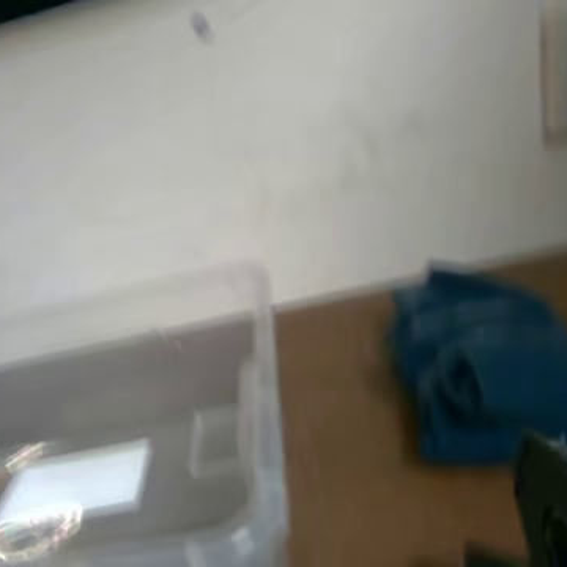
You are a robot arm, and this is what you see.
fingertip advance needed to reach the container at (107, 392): 0.32 meters
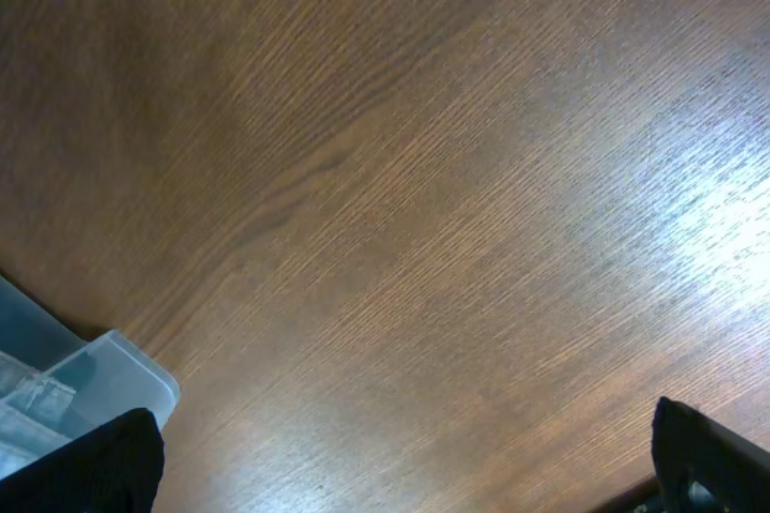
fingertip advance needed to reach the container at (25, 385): 0.14 meters
